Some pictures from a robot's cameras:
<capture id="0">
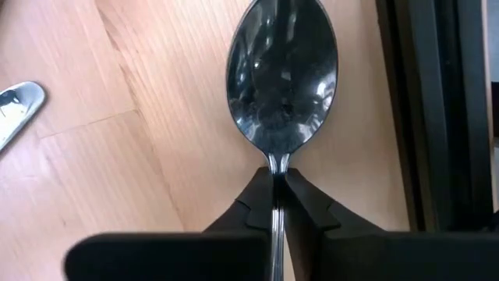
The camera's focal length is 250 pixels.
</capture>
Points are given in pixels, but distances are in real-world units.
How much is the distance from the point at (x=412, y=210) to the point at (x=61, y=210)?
14.8 centimetres
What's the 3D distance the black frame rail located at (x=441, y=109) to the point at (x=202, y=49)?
8.1 centimetres
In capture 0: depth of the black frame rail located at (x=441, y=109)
8.1 centimetres
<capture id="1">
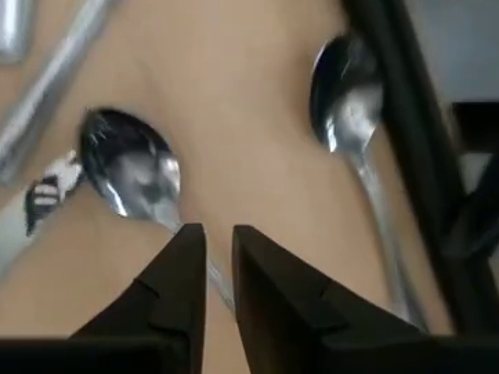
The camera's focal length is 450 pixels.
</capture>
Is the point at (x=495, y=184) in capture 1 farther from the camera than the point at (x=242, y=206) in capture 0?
yes
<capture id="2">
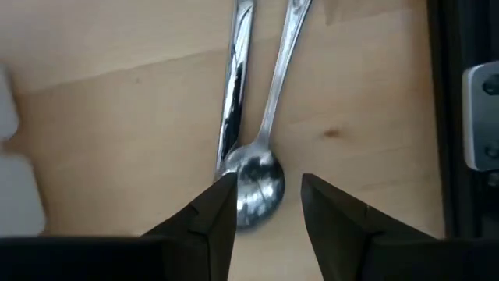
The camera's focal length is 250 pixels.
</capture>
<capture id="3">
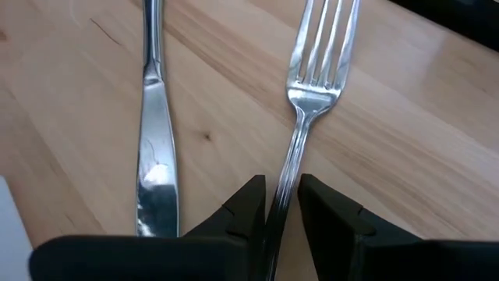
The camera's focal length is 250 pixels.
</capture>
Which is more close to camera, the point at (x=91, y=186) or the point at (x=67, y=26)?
the point at (x=91, y=186)
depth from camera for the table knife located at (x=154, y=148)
9.9 centimetres
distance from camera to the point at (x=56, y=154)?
10.5 centimetres
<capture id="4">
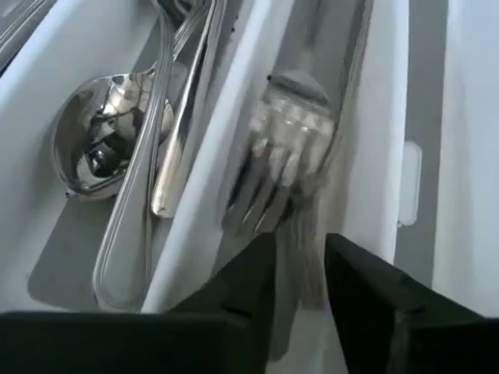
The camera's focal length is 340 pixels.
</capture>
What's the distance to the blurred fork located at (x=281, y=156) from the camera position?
12.3 centimetres
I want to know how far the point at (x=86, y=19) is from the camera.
12.2 centimetres
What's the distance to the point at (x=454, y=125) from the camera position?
17.0 centimetres
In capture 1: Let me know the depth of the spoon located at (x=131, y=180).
19.5 centimetres
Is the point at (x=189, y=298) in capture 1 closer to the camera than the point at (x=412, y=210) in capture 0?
yes
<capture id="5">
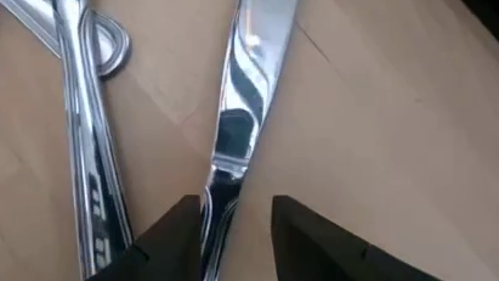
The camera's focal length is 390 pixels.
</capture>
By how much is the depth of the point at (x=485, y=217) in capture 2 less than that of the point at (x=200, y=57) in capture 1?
8.0 centimetres
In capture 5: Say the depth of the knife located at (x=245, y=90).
13.2 centimetres
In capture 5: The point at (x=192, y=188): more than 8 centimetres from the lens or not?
yes
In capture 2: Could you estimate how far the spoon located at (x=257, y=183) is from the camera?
14.5 centimetres
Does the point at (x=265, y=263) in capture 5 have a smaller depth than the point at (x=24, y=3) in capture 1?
yes
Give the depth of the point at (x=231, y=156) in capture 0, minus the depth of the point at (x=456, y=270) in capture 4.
-4.2 centimetres
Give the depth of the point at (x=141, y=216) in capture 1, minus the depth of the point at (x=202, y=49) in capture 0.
11.7 centimetres
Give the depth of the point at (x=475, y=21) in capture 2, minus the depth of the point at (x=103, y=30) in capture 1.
-7.4 centimetres
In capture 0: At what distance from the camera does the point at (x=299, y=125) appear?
8.5 centimetres
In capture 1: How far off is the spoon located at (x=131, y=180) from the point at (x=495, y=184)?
16.7 centimetres
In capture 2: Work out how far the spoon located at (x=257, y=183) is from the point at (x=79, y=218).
11.8 centimetres
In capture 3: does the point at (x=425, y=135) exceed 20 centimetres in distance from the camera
no
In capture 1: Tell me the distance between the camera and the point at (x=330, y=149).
22.0 centimetres
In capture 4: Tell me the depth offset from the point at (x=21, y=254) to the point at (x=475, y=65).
6.1 centimetres
